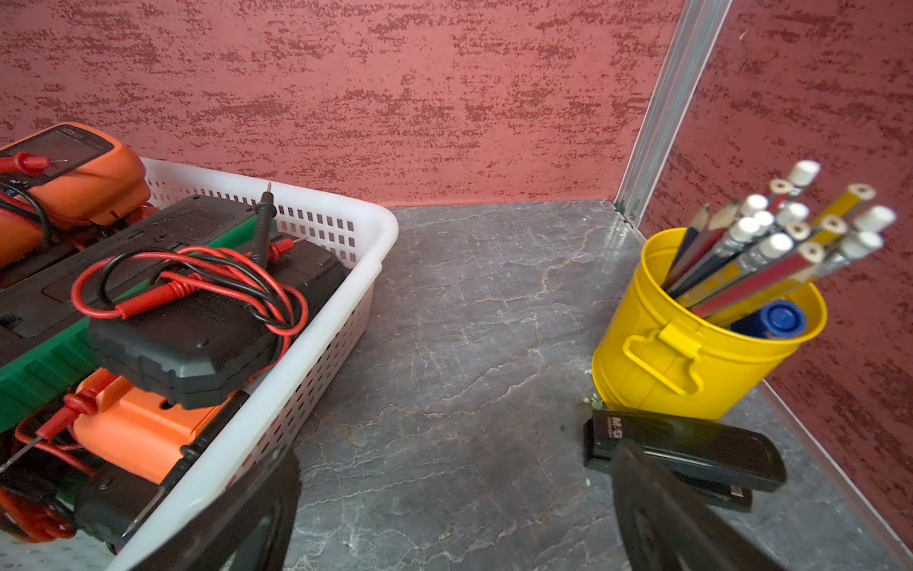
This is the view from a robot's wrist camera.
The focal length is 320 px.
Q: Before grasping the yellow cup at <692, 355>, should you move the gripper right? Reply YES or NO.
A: YES
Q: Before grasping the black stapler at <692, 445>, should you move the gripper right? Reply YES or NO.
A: YES
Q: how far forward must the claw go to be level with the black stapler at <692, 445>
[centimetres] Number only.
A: 7.0
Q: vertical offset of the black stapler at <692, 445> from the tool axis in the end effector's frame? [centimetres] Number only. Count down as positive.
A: 8.2
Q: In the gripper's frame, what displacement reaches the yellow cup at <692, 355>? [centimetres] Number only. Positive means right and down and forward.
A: (12.9, 2.4, 7.6)
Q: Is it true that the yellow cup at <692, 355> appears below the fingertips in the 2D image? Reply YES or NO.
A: NO
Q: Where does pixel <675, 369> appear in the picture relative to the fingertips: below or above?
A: above
